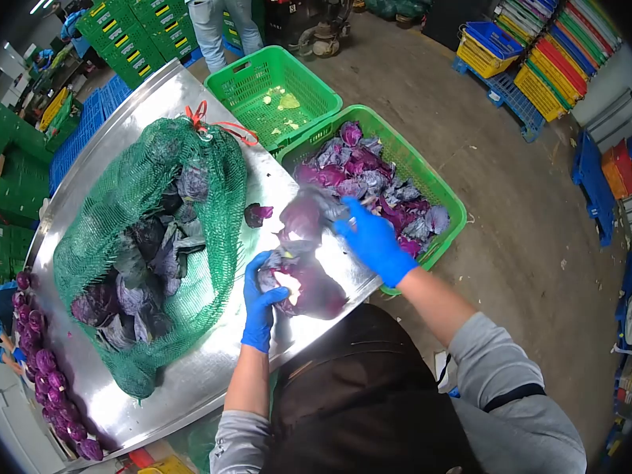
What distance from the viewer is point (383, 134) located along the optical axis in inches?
34.63

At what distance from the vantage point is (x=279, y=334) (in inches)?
20.77

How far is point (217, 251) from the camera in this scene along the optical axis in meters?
0.449

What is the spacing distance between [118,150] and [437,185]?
3.920 feet

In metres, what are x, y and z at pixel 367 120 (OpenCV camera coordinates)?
(0.208, -0.474, 0.893)

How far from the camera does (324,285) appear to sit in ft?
1.444

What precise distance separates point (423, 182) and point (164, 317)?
3.179 feet

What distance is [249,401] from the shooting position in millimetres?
322

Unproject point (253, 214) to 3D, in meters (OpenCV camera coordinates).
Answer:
(-0.146, -0.054, 0.558)

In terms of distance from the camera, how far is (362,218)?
1.360 feet

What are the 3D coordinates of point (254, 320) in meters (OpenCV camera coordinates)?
(-0.108, 0.148, 0.405)

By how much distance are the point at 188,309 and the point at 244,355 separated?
0.708ft

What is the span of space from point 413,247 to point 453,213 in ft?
0.731

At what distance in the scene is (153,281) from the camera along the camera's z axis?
49.4cm

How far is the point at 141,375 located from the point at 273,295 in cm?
43.8

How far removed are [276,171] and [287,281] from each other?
11.68 inches

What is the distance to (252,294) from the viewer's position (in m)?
0.417

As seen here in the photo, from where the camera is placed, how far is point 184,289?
0.528m
